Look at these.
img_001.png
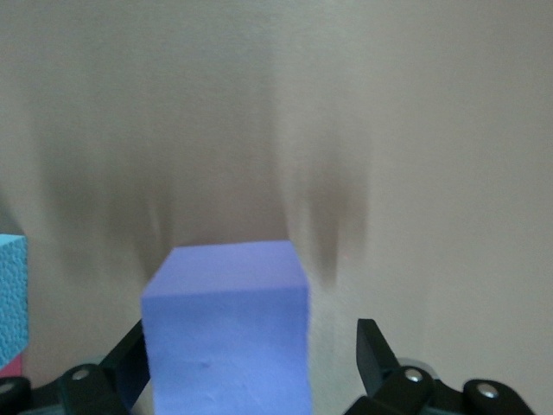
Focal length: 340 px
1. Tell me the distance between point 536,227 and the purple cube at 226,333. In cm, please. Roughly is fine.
18 cm.
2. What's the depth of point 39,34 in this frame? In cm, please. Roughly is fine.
15 cm.
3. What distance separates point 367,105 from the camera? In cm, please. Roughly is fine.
17 cm.
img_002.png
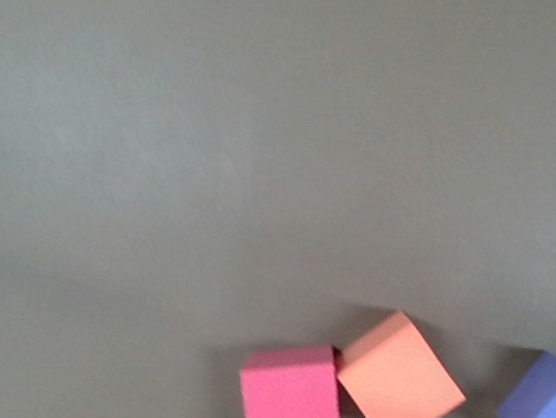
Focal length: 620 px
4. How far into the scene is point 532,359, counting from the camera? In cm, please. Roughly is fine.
43 cm.
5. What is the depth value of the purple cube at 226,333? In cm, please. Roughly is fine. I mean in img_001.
11 cm.
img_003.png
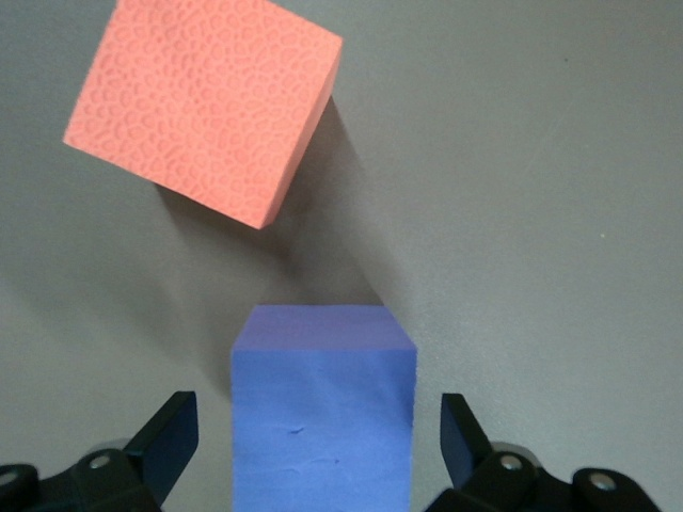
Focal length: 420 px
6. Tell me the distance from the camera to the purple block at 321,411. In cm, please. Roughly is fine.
13 cm.
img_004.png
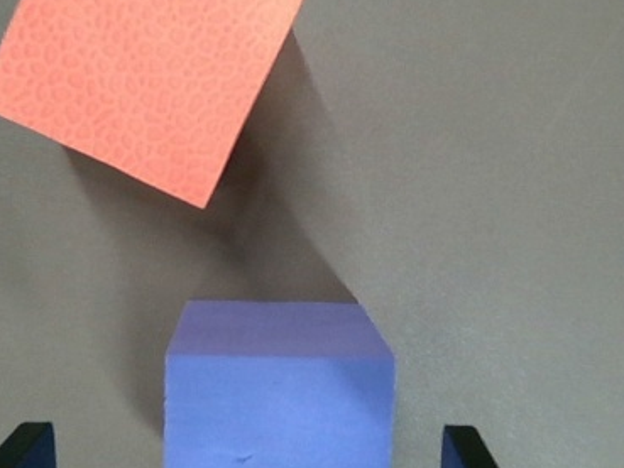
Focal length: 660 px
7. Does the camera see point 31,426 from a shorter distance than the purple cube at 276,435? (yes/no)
Yes.
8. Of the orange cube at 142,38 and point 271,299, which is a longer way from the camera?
Point 271,299.
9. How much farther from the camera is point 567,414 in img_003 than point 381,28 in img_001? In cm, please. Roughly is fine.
5 cm.
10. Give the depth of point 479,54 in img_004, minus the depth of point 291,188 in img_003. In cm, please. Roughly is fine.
4 cm.
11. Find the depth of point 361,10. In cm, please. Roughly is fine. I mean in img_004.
22 cm.
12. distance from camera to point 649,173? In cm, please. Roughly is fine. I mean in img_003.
19 cm.
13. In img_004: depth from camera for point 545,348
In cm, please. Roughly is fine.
24 cm.
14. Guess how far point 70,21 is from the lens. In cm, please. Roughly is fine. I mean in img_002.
47 cm.
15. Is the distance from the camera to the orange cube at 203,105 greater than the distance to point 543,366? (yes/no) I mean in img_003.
No.
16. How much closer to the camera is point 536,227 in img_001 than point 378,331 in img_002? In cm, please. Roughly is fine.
23 cm.
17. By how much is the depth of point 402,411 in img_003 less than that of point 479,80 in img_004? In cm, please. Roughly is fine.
9 cm.
